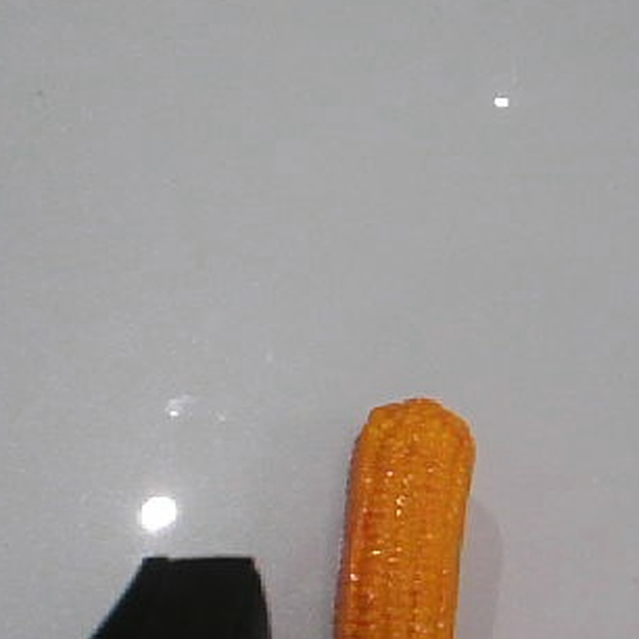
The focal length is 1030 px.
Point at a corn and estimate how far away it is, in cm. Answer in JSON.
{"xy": [412, 462], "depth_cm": 37.0}
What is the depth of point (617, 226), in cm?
51.8
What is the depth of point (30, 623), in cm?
37.0
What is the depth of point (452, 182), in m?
0.533
